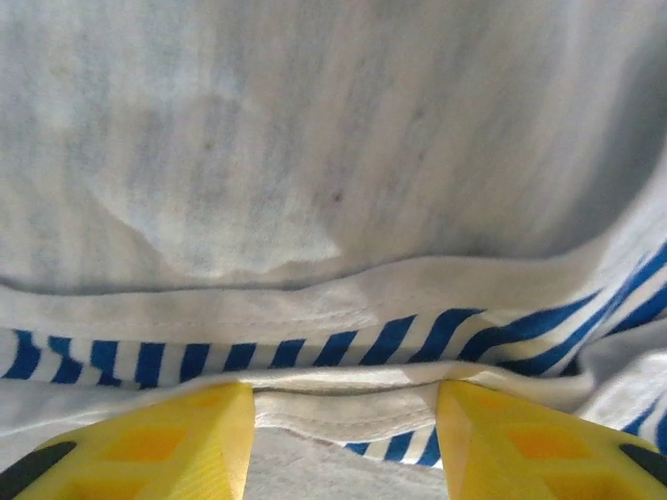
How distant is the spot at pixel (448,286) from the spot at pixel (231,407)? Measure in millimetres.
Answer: As the crow flies, the spot at pixel (231,407) to the spot at pixel (448,286) is 48 mm.
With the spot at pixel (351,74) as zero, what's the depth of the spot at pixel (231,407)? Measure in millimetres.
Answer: Compared with the spot at pixel (351,74), the spot at pixel (231,407) is farther from the lens by 23 mm.
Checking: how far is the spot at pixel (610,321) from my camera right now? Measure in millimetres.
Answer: The camera sees the spot at pixel (610,321) at a depth of 86 mm.
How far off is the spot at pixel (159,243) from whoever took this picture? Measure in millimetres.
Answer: In this image, the depth of the spot at pixel (159,243) is roughly 74 mm.
